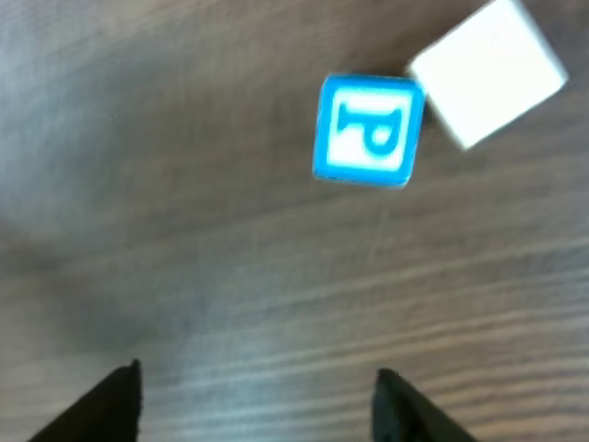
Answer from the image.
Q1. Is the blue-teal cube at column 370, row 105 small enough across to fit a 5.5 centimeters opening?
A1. yep

